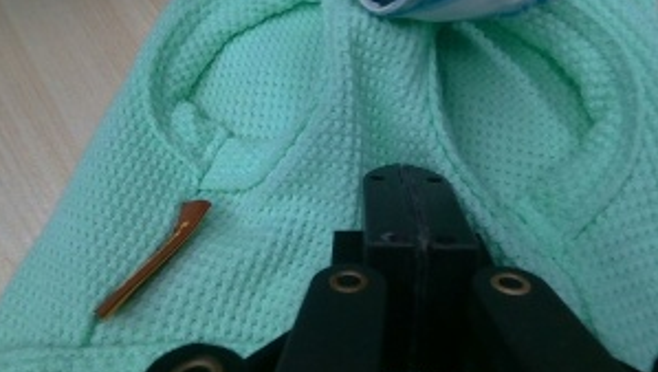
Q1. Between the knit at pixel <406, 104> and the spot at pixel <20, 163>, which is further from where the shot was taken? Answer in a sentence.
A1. Seen from the camera, of the spot at pixel <20, 163> and the knit at pixel <406, 104> the further one is the spot at pixel <20, 163>.

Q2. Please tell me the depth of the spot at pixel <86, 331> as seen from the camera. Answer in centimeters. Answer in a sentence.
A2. The estimated depth of the spot at pixel <86, 331> from the camera is 9.2 cm.

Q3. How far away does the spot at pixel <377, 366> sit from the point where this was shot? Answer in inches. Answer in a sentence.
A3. The spot at pixel <377, 366> is at a depth of 2.1 in.

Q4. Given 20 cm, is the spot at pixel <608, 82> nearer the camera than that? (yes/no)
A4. Yes.

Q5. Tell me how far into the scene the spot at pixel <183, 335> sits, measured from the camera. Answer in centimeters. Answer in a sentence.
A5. The spot at pixel <183, 335> sits 9.0 cm from the camera.

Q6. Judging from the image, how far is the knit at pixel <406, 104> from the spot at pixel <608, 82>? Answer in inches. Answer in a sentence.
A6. In the real scene, the knit at pixel <406, 104> and the spot at pixel <608, 82> are separated by 1.6 in, point to point.

